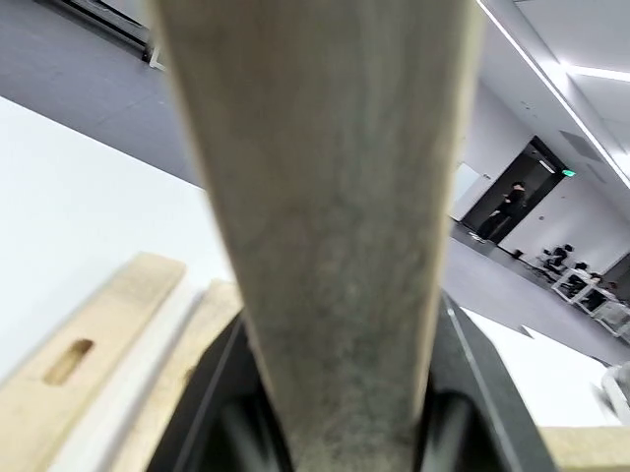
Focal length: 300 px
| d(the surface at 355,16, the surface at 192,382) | 6.6 centimetres. |
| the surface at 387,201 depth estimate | 4.1 centimetres. |
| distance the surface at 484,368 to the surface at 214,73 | 6.6 centimetres. |
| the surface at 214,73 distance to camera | 3.5 centimetres. |
